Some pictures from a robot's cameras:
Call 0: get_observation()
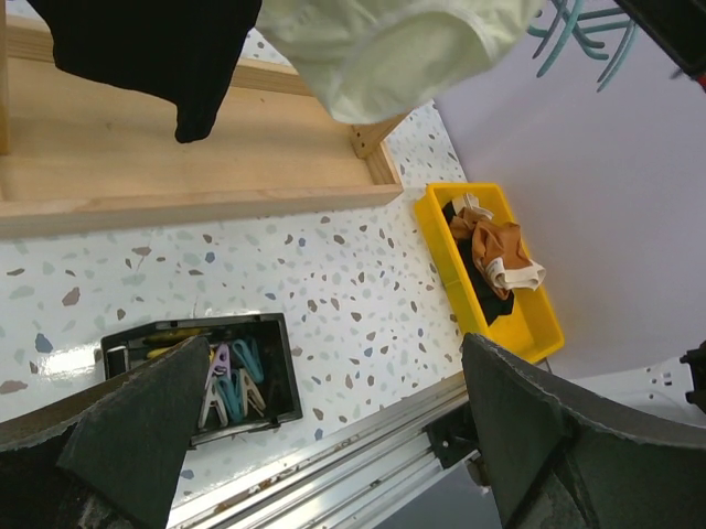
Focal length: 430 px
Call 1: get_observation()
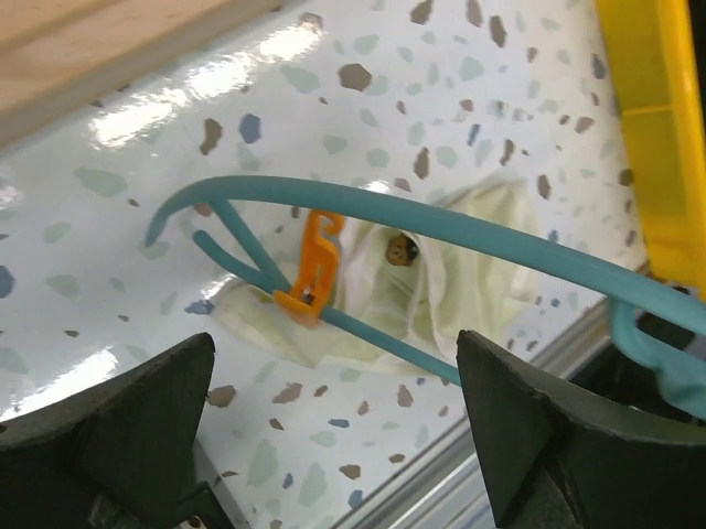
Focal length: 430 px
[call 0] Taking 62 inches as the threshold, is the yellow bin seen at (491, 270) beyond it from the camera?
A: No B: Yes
A
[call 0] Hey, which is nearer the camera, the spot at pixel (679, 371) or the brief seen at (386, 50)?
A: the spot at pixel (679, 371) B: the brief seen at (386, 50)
B
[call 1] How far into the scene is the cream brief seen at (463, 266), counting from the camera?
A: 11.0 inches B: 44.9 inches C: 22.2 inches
A
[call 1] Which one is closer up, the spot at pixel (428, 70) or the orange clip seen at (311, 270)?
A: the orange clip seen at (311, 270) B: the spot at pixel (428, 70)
A
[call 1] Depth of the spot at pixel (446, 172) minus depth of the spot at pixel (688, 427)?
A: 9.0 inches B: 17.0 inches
A
